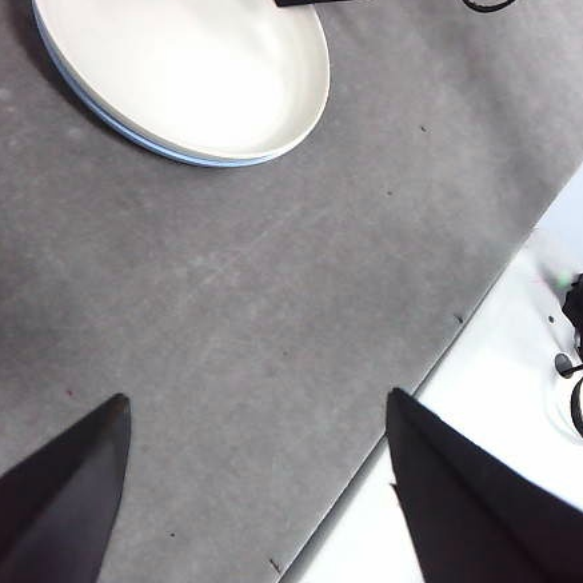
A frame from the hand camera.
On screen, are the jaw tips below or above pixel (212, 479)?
above
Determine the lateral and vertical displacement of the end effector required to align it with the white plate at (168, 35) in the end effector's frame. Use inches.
left 2.5; up 2.8
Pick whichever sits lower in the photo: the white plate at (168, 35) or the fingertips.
the fingertips
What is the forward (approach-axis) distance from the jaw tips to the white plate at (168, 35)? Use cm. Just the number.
32.7
